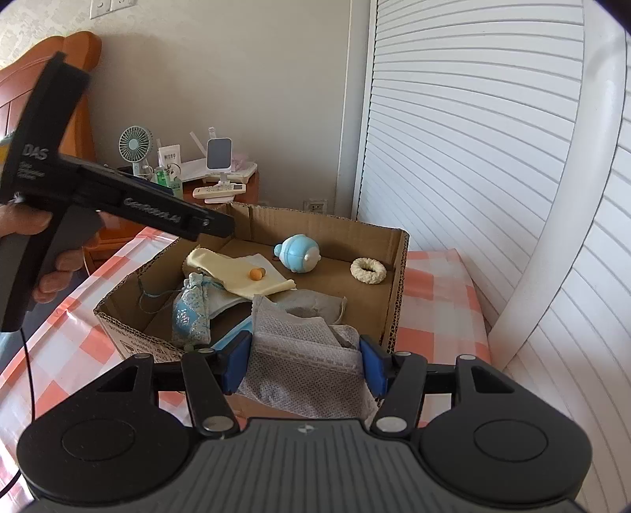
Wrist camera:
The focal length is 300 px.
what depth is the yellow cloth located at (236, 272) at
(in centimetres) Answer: 30.2
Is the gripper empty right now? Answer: No, it's holding grey fabric.
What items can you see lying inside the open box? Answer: Yellow cloth, small orange object, blue and white round toy, cream ring, blue patterned fabric, grey fabric
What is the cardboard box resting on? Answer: The cardboard box is on a pink and white checked cloth.
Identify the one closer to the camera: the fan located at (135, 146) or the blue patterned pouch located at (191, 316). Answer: blue patterned pouch
